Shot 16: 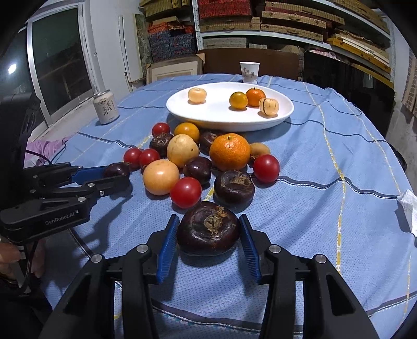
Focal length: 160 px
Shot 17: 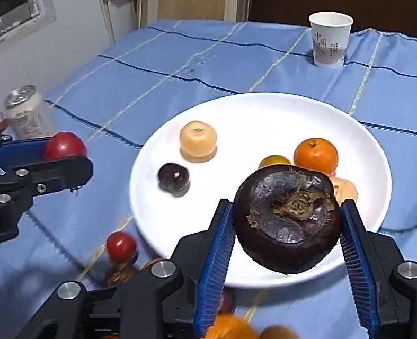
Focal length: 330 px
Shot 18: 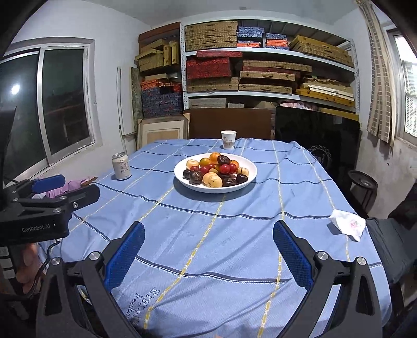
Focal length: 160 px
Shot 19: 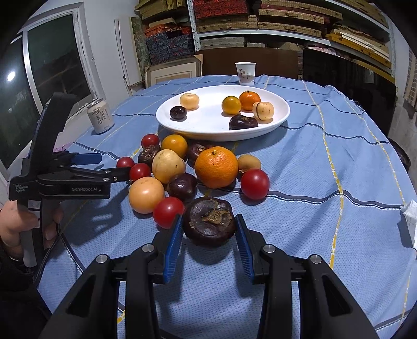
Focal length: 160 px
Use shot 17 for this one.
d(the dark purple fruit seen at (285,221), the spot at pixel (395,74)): 47.9 cm.
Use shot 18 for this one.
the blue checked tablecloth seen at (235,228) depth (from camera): 31.5 cm.
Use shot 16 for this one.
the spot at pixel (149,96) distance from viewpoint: 48.9 cm.
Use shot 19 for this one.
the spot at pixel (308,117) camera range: 26.4 cm.
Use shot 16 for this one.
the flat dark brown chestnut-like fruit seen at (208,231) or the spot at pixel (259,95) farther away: The spot at pixel (259,95).
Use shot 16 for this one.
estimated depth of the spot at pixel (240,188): 14.7 cm.
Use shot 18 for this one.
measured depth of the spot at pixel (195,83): 143.7 cm.
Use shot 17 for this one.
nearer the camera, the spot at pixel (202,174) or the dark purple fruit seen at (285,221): The dark purple fruit seen at (285,221).
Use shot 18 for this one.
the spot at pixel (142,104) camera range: 174.5 cm.
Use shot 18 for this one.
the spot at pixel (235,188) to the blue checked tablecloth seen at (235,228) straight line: 12.1 cm.
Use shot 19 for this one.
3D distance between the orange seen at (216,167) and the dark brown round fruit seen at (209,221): 6.3 cm.
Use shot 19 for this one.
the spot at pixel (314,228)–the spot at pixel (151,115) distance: 41.0 cm.
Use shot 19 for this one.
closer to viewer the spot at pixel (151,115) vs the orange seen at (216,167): The orange seen at (216,167).
